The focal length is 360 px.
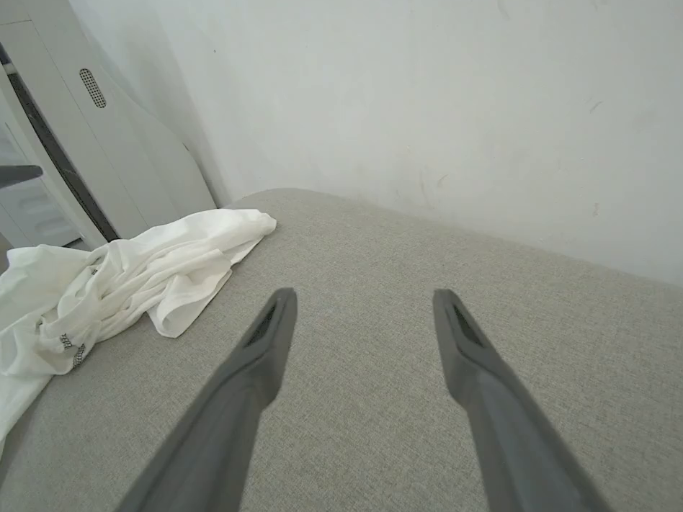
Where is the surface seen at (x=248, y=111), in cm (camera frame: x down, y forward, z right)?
(-33.2, 83.3, -21.5)

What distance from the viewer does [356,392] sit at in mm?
254

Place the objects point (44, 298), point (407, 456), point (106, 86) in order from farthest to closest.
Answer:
point (106, 86) → point (44, 298) → point (407, 456)

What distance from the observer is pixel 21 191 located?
1296mm

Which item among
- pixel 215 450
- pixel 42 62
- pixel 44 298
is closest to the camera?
pixel 215 450

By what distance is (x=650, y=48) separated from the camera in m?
0.307

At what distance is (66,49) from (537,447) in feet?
3.384

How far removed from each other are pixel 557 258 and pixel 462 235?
0.105 meters

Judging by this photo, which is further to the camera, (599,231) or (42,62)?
(42,62)

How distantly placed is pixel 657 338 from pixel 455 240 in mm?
206

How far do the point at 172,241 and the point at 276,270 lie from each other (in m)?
0.137

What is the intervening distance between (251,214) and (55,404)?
0.273 m

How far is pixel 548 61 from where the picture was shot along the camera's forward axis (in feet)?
1.227

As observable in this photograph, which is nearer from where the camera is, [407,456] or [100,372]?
[407,456]

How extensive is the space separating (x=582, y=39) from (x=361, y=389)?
0.408m

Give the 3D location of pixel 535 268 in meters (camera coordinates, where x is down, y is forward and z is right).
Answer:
(0.014, 0.345, 0.196)

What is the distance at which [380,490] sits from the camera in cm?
20.1

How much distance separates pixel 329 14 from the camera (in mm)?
542

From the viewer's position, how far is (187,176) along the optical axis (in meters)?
1.069

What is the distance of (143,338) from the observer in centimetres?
35.2

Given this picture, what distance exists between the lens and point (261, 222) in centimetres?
46.6

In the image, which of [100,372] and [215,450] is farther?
[100,372]

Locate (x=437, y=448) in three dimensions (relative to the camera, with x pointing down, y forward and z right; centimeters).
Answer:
(11.8, 21.3, 5.9)
